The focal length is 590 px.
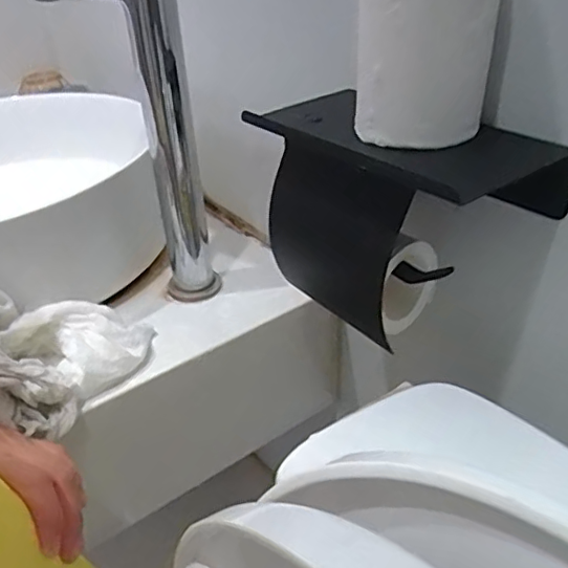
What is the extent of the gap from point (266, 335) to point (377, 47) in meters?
0.27

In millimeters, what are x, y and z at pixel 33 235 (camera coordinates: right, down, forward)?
(-230, -45, 537)

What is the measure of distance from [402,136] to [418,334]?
0.24m

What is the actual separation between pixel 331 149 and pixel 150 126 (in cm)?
19.6

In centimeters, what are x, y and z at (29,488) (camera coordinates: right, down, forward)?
(-14.2, 11.5, 32.4)

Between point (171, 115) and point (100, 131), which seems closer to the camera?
point (171, 115)

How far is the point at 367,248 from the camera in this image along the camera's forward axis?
365 mm

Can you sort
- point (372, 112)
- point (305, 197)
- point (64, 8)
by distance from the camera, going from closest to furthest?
1. point (372, 112)
2. point (305, 197)
3. point (64, 8)

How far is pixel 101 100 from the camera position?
0.66 meters

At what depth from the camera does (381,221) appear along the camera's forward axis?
0.34 m

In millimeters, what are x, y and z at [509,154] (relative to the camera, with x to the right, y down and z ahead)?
(126, -72, 340)

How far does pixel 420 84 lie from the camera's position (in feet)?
1.00

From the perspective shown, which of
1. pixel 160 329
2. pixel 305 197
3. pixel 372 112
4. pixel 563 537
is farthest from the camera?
pixel 160 329

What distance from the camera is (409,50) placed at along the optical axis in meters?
0.30

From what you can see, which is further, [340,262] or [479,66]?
[340,262]

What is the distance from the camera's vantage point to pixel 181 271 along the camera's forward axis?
0.54 meters

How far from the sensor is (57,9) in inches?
32.89

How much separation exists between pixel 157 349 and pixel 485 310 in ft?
0.87

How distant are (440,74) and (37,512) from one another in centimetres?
31.7

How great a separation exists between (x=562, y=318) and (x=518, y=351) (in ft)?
0.19

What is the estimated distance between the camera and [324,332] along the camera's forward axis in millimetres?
535

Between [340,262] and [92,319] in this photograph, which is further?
[92,319]

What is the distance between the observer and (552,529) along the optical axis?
19.3cm
